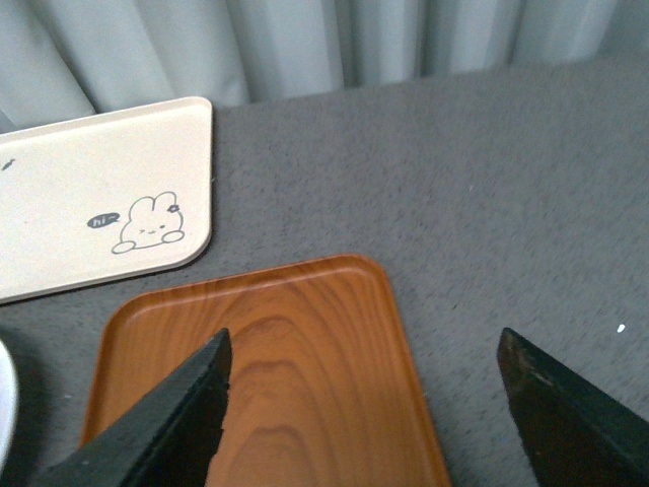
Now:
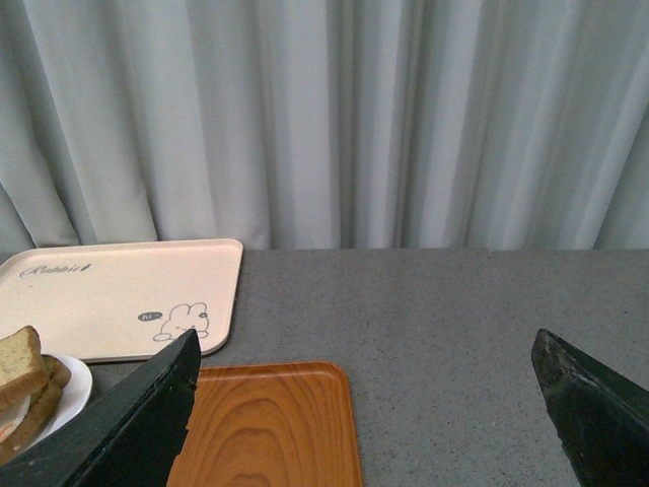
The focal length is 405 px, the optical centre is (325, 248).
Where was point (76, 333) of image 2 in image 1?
[10, 257]
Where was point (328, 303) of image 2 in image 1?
[340, 168]
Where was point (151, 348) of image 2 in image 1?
[112, 265]
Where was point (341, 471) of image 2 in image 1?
[397, 409]
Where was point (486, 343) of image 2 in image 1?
[568, 196]
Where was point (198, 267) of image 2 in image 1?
[157, 142]
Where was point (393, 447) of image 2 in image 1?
[465, 365]
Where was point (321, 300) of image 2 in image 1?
[331, 165]
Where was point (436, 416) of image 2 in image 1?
[517, 311]
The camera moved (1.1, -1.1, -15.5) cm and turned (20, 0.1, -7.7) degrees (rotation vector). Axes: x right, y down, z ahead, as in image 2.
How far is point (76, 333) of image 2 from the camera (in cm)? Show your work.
Match in image 1: (10, 257)
Lens distortion: small
Corrected for the turn = (10, 257) rotated by (-20, -0.1, 7.7) degrees = (-16, 359)
Parallax in x = -16 − 76 = -92 px
Pixels from centre = -16 − 325 = -341 px
Depth = (focal length × move right − pixels from centre × move ahead) / parallax = (405 × 1.1 − (-341) × (-15.5)) / (-92) = (445.5 − 5285.5) / (-92) = -4840 / (-92) = 52.6 cm
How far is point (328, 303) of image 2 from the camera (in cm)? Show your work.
Match in image 1: (340, 168)
Lens distortion: small
Corrected for the turn = (340, 168) rotated by (-20, -0.1, 7.7) degrees = (340, 313)
Parallax in x = 340 − 328 = 12 px
Pixels from centre = 340 − 325 = 15 px
Depth = (focal length × move right − pixels from centre × move ahead) / parallax = (405 × 1.1 − 15 × (-15.5)) / 12 = (445.5 − (-232.5)) / 12 = 678 / 12 = 56.5 cm
